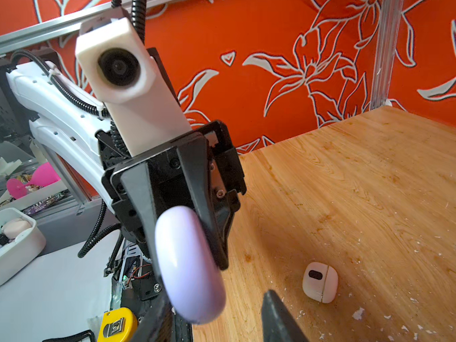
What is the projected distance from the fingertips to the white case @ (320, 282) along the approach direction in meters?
~0.160 meters
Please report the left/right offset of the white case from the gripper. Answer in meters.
0.150 meters right
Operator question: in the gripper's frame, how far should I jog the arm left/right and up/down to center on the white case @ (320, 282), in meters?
0.150 meters right; 0.188 meters down
